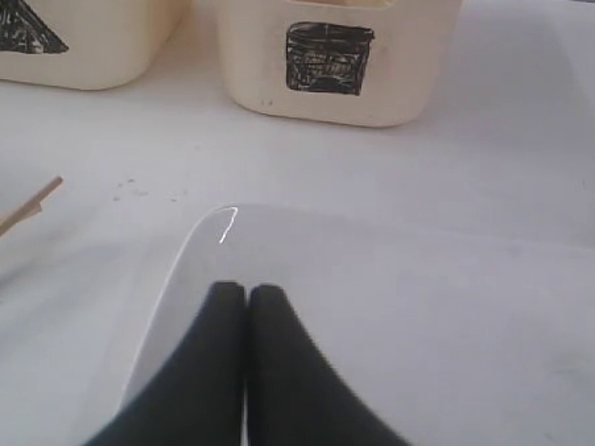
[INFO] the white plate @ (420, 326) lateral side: right
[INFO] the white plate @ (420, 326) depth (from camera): 32.9 cm
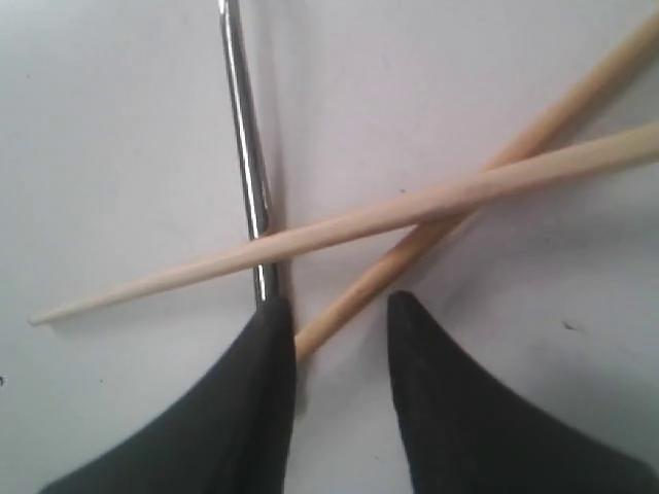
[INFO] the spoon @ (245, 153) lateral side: left
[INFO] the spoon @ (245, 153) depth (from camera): 14.8 cm
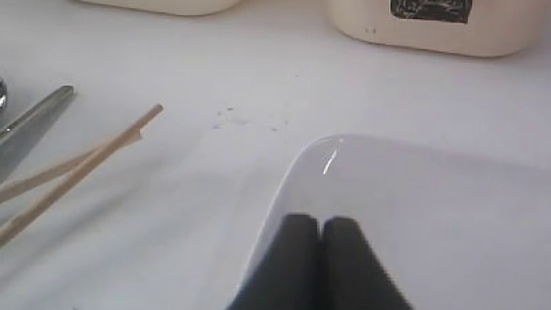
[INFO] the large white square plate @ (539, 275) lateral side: right
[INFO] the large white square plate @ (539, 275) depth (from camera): 32.0 cm
